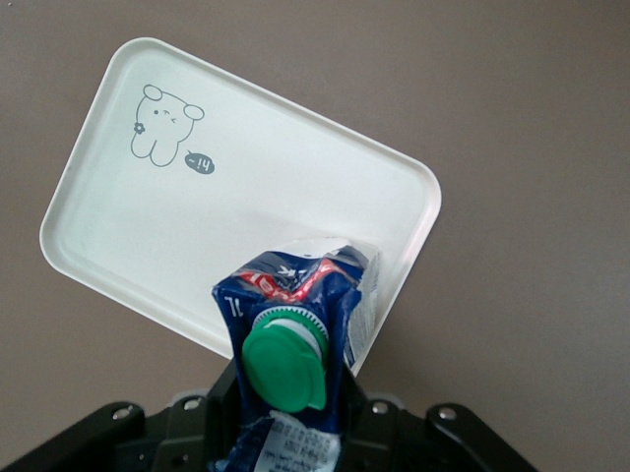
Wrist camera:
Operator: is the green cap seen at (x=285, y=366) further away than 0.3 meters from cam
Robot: No.
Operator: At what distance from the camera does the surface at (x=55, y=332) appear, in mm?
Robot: 349 millimeters.
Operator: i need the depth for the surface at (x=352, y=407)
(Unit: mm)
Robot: 115 millimeters.
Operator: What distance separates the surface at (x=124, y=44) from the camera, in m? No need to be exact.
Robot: 0.33 meters.
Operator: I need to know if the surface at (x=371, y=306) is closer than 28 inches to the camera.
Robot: Yes.
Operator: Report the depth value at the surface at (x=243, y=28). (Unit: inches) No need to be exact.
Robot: 13 inches.
